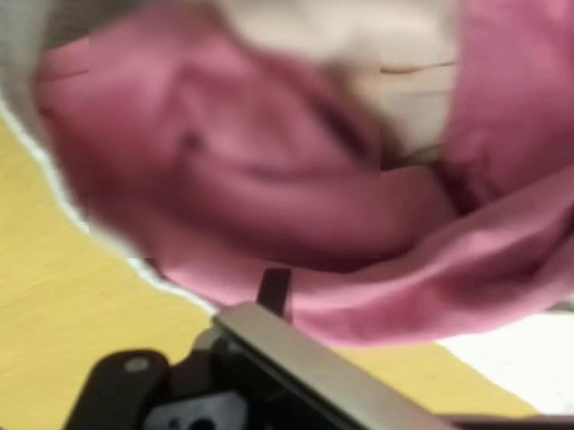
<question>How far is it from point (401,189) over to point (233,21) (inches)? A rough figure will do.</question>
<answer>4 in</answer>
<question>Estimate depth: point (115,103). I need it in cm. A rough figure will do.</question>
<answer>24 cm</answer>
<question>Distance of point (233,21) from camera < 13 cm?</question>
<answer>no</answer>
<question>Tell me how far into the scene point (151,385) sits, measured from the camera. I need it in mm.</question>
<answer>101 mm</answer>
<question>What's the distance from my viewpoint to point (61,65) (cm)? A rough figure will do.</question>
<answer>24 cm</answer>
